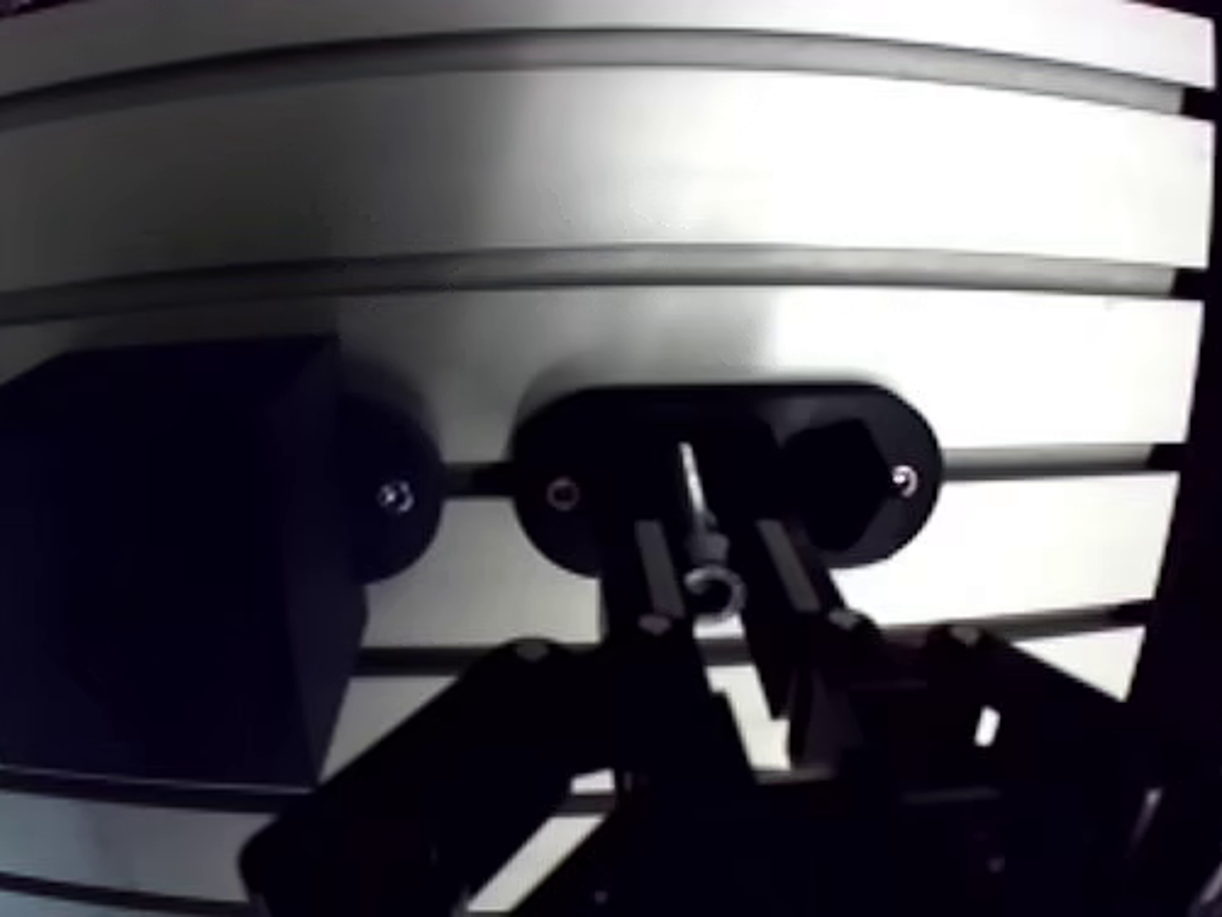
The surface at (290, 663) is 70 mm above the table.
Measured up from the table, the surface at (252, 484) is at 70 mm.
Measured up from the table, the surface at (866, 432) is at 16 mm.
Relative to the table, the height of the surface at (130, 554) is 70 mm.
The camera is 210 mm above the table.
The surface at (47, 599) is 71 mm above the table.
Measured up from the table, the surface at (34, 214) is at 0 mm.
